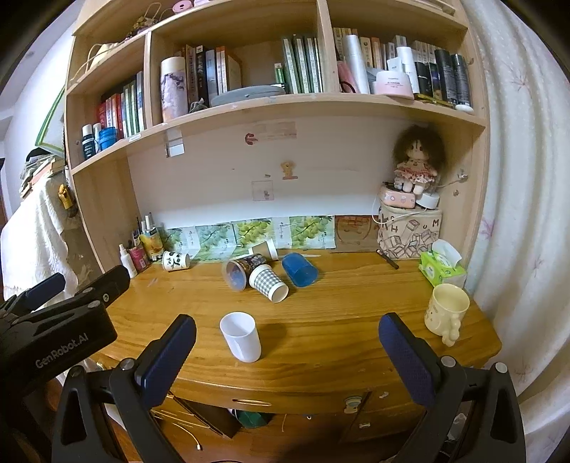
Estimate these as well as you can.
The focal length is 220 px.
Compared with the green tissue pack near 436,267, is the blue cup near 301,272 on the right or the left in the picture?
=> Left.
The spot occupied by the cream mug near 452,314 is where the blue cup near 301,272 needs to end up; what move in the camera's left/right, up/down and forward/back directions gets it there?
=> Right 279 mm; down 66 mm; back 239 mm.
Is the blue cup near 301,272 narrow enough to fit in a gripper that opens to 32 mm?
=> No.
